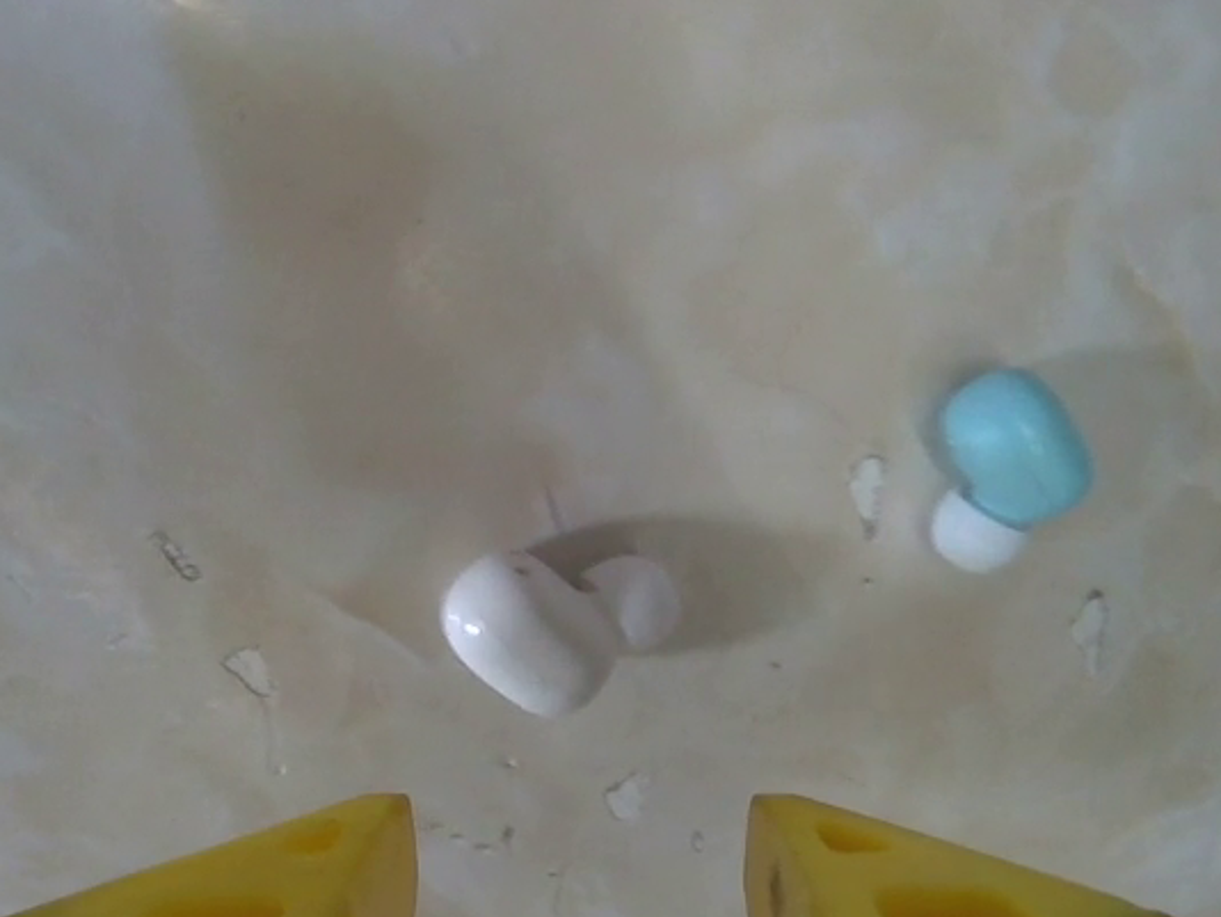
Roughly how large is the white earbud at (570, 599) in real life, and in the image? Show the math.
Real span ≈ 2.4 cm
Endpoints: (476, 675), (626, 555)
Span in pixels = √((626 − 476)² + (675 − 555)²) = 192 px
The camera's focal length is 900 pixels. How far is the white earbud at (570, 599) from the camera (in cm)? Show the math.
Distance from the camera = focal length × real span / span in pixels = 900 × 2.4 / 192 = 11.2 cm
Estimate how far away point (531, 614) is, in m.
0.108
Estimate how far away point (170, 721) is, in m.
0.105
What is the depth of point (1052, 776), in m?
0.152
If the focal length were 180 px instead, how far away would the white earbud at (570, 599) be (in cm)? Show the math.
Distance from the camera = focal length × real span / span in pixels = 180 × 2.4 / 192 = 2.2 cm
